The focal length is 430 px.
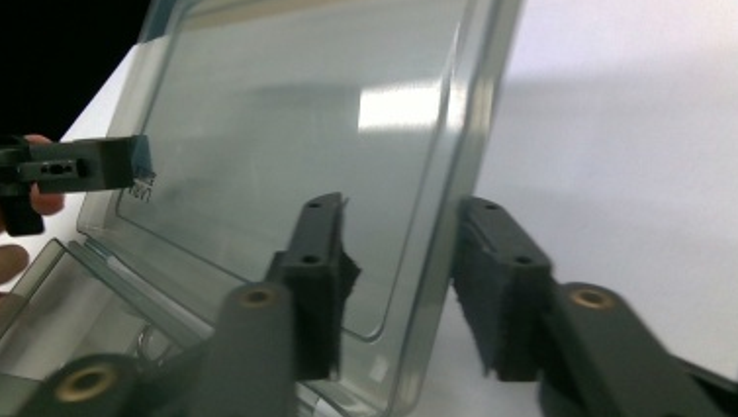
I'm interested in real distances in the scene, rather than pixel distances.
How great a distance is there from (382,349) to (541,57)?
4.90 inches

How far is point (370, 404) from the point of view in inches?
3.83

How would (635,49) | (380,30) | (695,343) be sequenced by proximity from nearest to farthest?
(695,343), (635,49), (380,30)

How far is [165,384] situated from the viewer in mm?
61

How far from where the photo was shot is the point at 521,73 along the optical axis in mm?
162

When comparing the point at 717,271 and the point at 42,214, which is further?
the point at 42,214

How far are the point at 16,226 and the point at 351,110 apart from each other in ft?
0.614

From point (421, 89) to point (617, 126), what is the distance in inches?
2.86

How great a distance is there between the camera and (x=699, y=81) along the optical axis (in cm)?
12.6

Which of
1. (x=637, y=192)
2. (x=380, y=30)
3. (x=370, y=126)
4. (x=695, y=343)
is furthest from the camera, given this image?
(x=380, y=30)

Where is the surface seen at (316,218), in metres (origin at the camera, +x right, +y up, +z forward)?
(-0.011, -0.002, 0.090)

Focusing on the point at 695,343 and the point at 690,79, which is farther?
the point at 690,79

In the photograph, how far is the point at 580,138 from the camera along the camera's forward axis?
13.6cm

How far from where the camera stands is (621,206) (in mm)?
119

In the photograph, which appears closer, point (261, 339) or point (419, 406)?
point (261, 339)

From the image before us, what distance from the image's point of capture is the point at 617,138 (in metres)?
0.129

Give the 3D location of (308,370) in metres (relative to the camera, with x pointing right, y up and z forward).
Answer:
(-0.011, -0.030, 0.078)

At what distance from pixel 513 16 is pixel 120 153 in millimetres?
190

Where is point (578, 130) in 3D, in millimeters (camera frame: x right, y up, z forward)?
(68, 25, 137)

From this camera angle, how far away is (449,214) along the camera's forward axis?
0.396 feet

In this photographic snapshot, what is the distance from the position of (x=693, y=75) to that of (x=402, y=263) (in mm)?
105

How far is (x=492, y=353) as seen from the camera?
7.7cm

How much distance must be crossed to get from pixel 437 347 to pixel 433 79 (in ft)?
0.363
